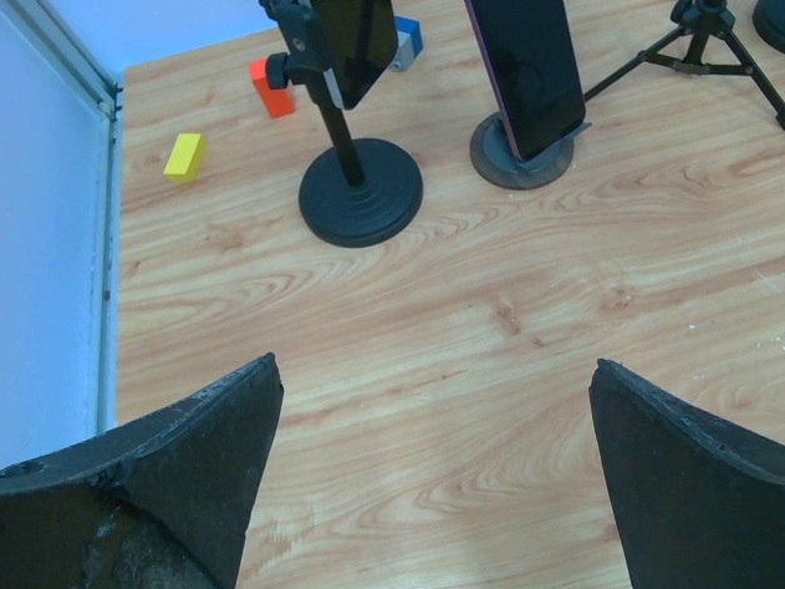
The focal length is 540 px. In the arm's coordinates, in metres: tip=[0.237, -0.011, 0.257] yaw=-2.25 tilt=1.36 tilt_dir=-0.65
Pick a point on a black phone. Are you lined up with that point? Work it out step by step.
Black phone: pixel (355, 37)
Spot straight below the gripper: (483, 492)
Error right in the picture ≈ -0.061 m
Error up in the picture ≈ 0.238 m
Picture right, in the arm's axes = (cos(yaw), sin(yaw)) = (cos(-2.25), sin(-2.25)) = (-0.628, -0.778)
Picture up, in the arm's axes = (-sin(yaw), cos(yaw)) = (0.778, -0.628)
Move = error right × picture right + error up × picture up = -0.061 × (-0.628, -0.778) + 0.238 × (0.778, -0.628) = (0.223, -0.102) m
Goal = tip + move = (0.237, -0.011) + (0.223, -0.102) = (0.460, -0.113) m
Distance to move = √(0.223² + (-0.102)²) = 0.245 m
Lined up (within 0.02 m)? 0.245 ≥ 0.02, so no
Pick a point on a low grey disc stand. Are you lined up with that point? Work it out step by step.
Low grey disc stand: pixel (520, 178)
Spot straight below the gripper: (483, 492)
Error right in the picture ≈ 0.040 m
Error up in the picture ≈ 0.260 m
Picture right, in the arm's axes = (cos(yaw), sin(yaw)) = (cos(-2.25), sin(-2.25)) = (-0.628, -0.778)
Picture up, in the arm's axes = (-sin(yaw), cos(yaw)) = (0.778, -0.628)
Move = error right × picture right + error up × picture up = 0.040 × (-0.628, -0.778) + 0.260 × (0.778, -0.628) = (0.177, -0.194) m
Goal = tip + move = (0.237, -0.011) + (0.177, -0.194) = (0.414, -0.205) m
Distance to move = √(0.177² + (-0.194)²) = 0.263 m
Lined up (within 0.02 m)? 0.263 ≥ 0.02, so no
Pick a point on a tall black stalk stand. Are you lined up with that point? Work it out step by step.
Tall black stalk stand: pixel (358, 192)
Spot straight below the gripper: (483, 492)
Error right in the picture ≈ -0.100 m
Error up in the picture ≈ 0.247 m
Picture right, in the arm's axes = (cos(yaw), sin(yaw)) = (cos(-2.25), sin(-2.25)) = (-0.628, -0.778)
Picture up, in the arm's axes = (-sin(yaw), cos(yaw)) = (0.778, -0.628)
Move = error right × picture right + error up × picture up = -0.100 × (-0.628, -0.778) + 0.247 × (0.778, -0.628) = (0.255, -0.077) m
Goal = tip + move = (0.237, -0.011) + (0.255, -0.077) = (0.492, -0.088) m
Distance to move = √(0.255² + (-0.077)²) = 0.266 m
Lined up (within 0.02 m)? 0.266 ≥ 0.02, so no
